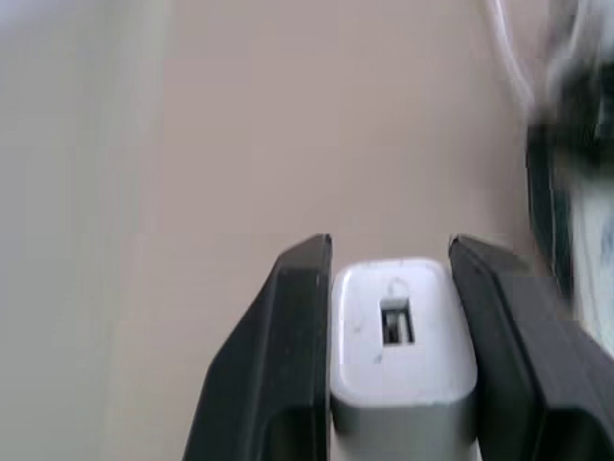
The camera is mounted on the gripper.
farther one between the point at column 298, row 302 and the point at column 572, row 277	the point at column 572, row 277
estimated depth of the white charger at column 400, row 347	0.076 metres
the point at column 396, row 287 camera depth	0.087 metres
